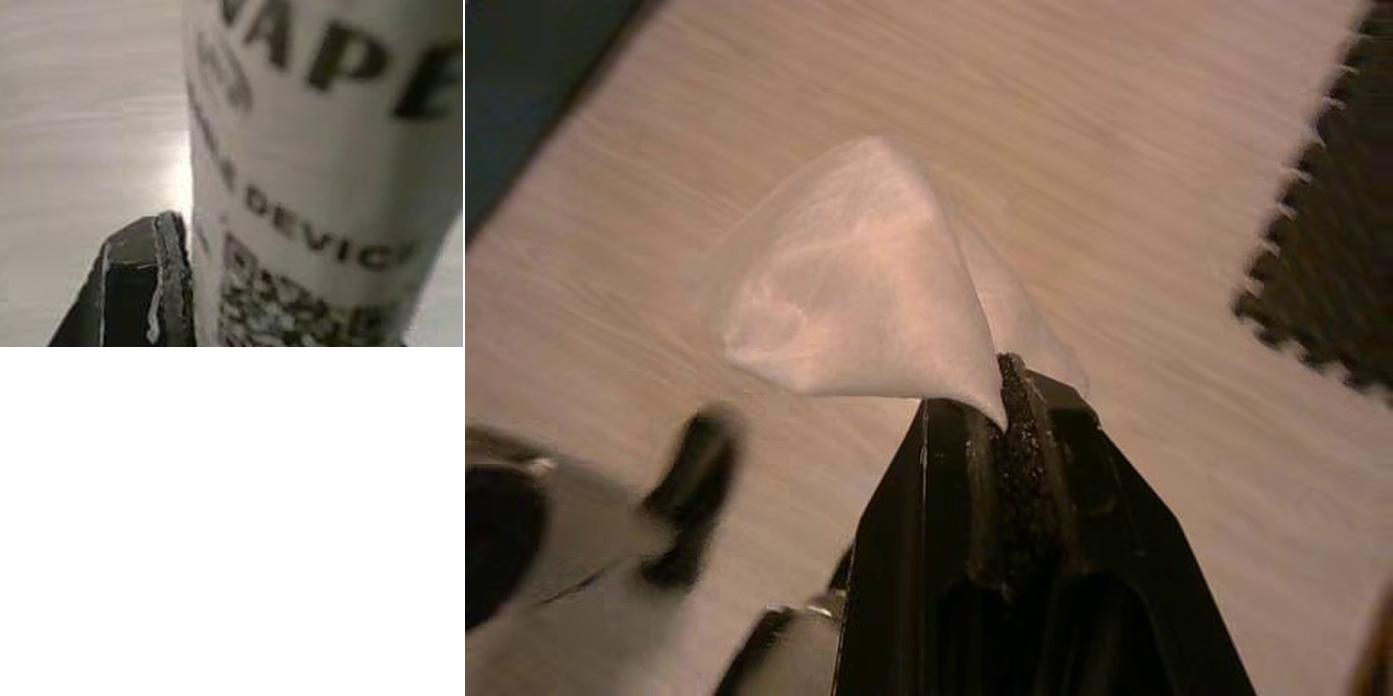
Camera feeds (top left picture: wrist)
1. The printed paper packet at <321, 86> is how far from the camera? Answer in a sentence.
It's about 5.0 cm away.
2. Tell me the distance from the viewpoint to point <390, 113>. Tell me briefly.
Roughly 5.1 cm from the viewpoint.
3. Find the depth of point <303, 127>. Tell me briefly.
Depth: 5.2 cm.
